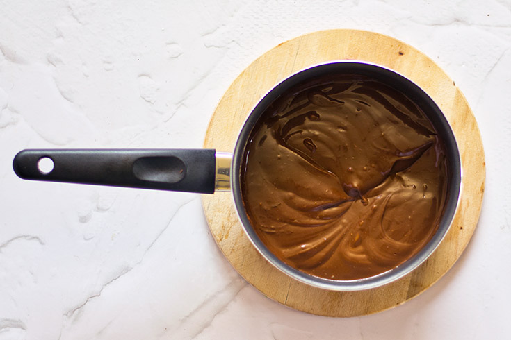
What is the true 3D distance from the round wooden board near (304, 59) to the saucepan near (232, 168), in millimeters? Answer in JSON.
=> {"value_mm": 113}
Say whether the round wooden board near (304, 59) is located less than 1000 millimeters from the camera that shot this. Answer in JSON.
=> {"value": true}
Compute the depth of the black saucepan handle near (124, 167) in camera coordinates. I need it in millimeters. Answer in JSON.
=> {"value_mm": 521}
